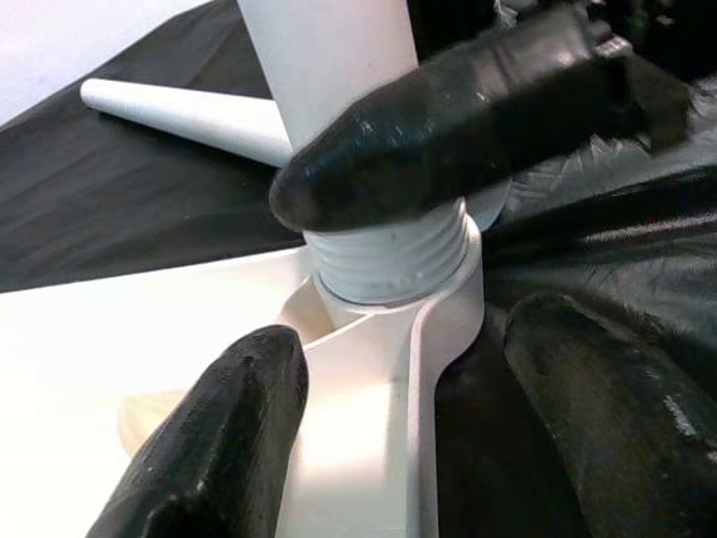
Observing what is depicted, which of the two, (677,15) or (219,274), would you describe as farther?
(219,274)

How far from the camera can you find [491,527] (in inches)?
4.87

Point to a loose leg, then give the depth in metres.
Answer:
(176, 115), 0.293 metres

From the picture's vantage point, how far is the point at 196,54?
1.427 ft

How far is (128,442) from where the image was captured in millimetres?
150

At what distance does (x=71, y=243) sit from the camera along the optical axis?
0.898ft

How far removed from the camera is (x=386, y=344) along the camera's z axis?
5.63 inches

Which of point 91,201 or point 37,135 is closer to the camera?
point 91,201

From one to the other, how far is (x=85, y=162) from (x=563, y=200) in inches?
12.08

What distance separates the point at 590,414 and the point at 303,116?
81 millimetres

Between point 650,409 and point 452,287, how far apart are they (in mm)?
75

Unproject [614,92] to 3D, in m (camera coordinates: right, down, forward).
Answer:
(0.048, -0.033, 0.095)

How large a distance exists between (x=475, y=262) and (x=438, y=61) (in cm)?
6.1

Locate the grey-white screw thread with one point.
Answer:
[390,254]

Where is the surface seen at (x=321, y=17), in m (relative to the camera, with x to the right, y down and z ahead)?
(-0.007, -0.048, 0.098)

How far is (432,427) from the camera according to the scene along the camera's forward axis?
13.1cm

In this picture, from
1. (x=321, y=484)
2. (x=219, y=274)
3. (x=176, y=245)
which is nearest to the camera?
(x=321, y=484)

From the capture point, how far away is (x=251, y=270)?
0.174 meters

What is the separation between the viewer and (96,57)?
22.06 inches
